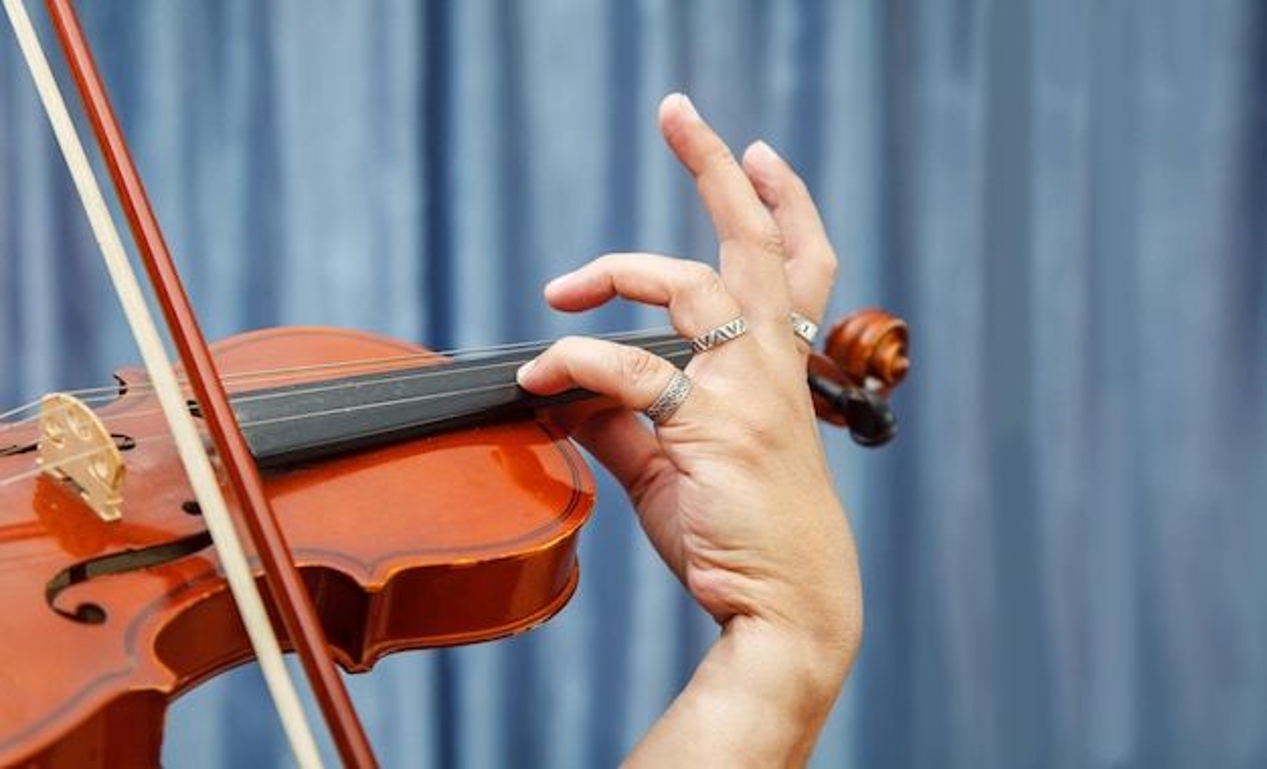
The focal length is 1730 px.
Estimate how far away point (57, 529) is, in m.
0.473
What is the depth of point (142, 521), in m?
0.483
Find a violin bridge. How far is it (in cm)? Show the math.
Position in the image: (81, 454)
Opposite edges: (47, 395), (118, 519)
Size in pixels = sqrt((118 - 47)^2 + (519 - 395)^2) = 143 px
Physical size: about 4.0 cm
Depth = focal length * physical size / size in pixels = 1730 * 4.0 / 143 = 48.4 cm
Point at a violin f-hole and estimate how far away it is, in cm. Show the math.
Position in the image: (116, 569)
Opposite edges: (49, 604), (207, 533)
Size in pixels = sqrt((207 - 49)^2 + (604 - 533)^2) = 173 px
Physical size: about 4.7 cm
Depth = focal length * physical size / size in pixels = 1730 * 4.7 / 173 = 47.0 cm
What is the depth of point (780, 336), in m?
0.578
